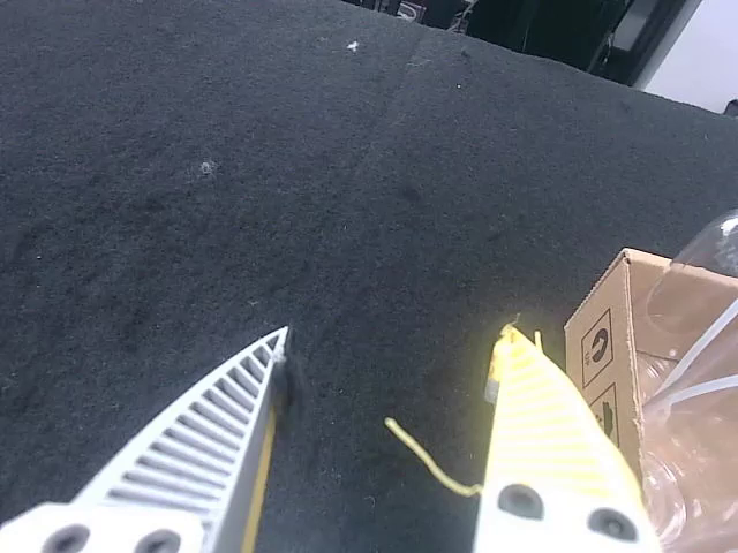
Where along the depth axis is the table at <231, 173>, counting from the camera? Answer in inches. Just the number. 10.8
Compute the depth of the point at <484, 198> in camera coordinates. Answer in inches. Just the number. 11.2
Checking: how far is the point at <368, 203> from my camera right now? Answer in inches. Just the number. 10.7
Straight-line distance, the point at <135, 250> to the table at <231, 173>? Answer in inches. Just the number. 2.6
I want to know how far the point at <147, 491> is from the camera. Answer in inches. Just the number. 3.2
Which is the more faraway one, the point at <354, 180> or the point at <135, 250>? point at <354, 180>
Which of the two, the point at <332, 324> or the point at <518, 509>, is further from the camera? point at <332, 324>
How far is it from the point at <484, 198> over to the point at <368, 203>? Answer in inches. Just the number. 2.6
